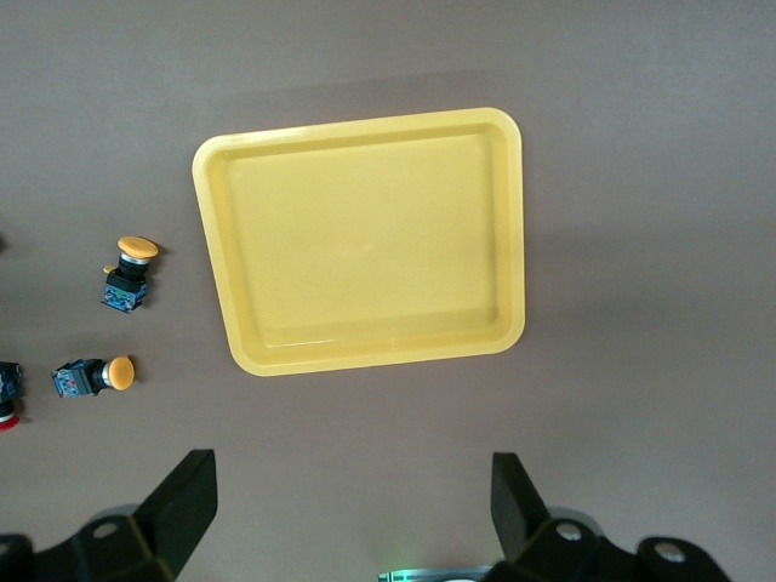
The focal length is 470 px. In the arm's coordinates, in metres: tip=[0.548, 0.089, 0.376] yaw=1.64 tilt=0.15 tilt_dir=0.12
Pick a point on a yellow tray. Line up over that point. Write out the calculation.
Yellow tray: pixel (365, 239)
Spot straight below the gripper: (375, 259)
Error right in the picture ≈ -0.009 m
Error up in the picture ≈ 0.023 m
Picture right, in the arm's axes = (cos(yaw), sin(yaw)) = (cos(1.64), sin(1.64)) = (-0.069, 0.998)
Picture up, in the arm's axes = (-sin(yaw), cos(yaw)) = (-0.998, -0.069)
Move = error right × picture right + error up × picture up = -0.009 × (-0.069, 0.998) + 0.023 × (-0.998, -0.069) = (-0.022, -0.011) m
New position = tip + move = (0.548, 0.089) + (-0.022, -0.011) = (0.526, 0.078) m
Distance to move = √((-0.022)² + (-0.011)²) = 0.025 m
Already lined up (within 0.02 m)? 0.025 ≥ 0.02, so no
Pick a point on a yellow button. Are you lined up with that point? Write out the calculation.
Yellow button: pixel (138, 247)
Spot straight below the gripper: (375, 259)
Error right in the picture ≈ -0.251 m
Error up in the picture ≈ 0.019 m
Picture right, in the arm's axes = (cos(yaw), sin(yaw)) = (cos(1.64), sin(1.64)) = (-0.069, 0.998)
Picture up, in the arm's axes = (-sin(yaw), cos(yaw)) = (-0.998, -0.069)
Move = error right × picture right + error up × picture up = -0.251 × (-0.069, 0.998) + 0.019 × (-0.998, -0.069) = (-0.002, -0.252) m
New position = tip + move = (0.548, 0.089) + (-0.002, -0.252) = (0.546, -0.163) m
Distance to move = √((-0.002)² + (-0.252)²) = 0.252 m
Lined up (within 0.02 m)? 0.252 ≥ 0.02, so no
